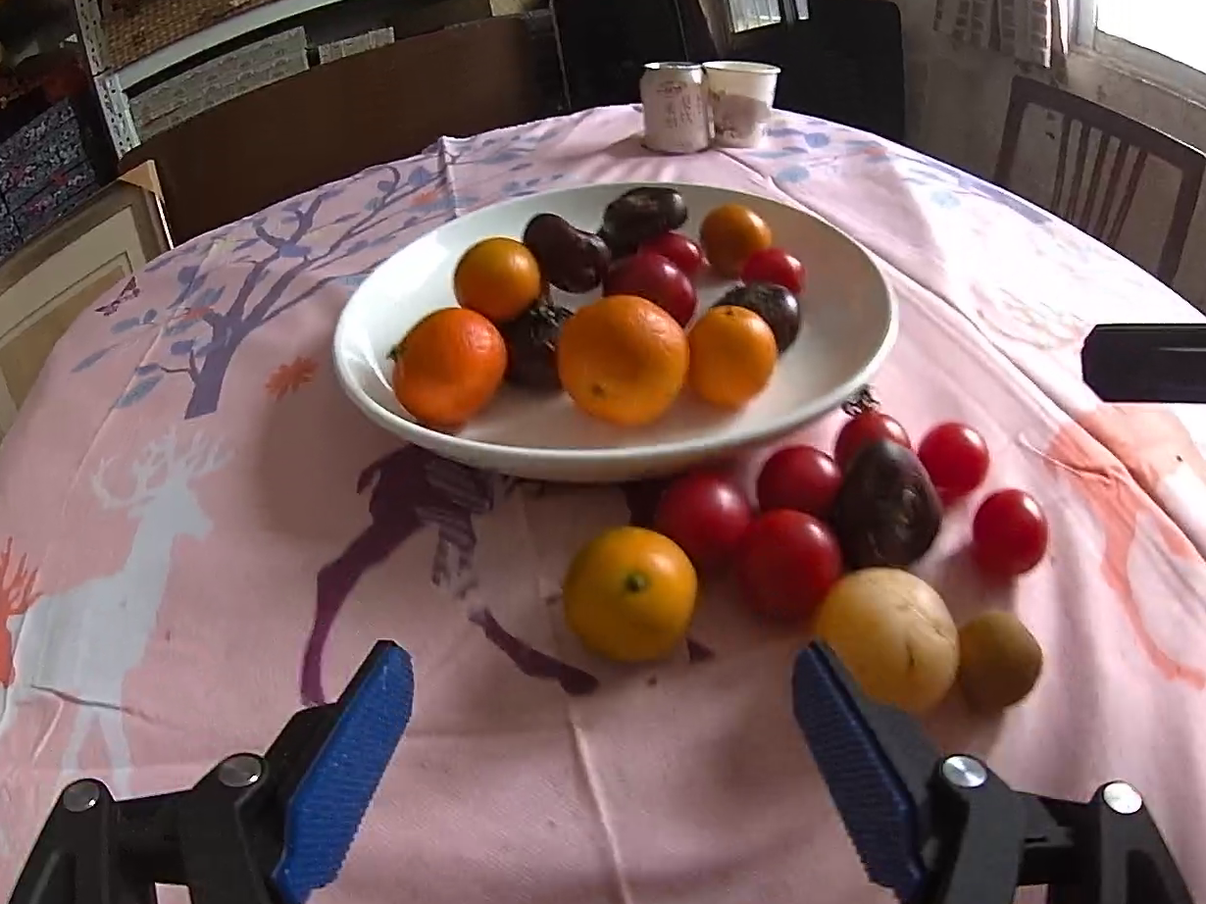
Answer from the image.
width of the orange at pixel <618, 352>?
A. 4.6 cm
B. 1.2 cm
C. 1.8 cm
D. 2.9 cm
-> A.
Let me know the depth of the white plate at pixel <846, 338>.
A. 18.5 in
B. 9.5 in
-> B.
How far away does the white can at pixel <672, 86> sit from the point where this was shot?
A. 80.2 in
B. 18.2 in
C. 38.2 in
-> B.
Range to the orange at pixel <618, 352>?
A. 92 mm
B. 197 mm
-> B.
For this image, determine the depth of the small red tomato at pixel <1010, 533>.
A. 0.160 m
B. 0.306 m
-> A.
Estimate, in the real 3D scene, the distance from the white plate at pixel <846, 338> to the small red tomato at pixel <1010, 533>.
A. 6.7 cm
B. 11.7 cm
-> B.
